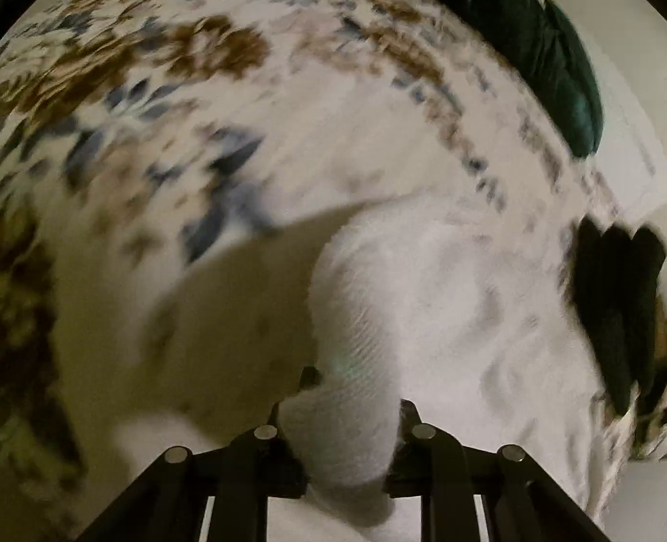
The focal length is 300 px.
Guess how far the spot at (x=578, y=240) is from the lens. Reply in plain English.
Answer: The depth of the spot at (x=578, y=240) is 0.417 m.
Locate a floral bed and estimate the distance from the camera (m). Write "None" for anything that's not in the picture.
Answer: (x=145, y=90), 0.173 m
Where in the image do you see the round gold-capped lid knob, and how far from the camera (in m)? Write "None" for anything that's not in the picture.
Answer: None
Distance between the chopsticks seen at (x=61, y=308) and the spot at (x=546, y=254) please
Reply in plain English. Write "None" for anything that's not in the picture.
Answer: None
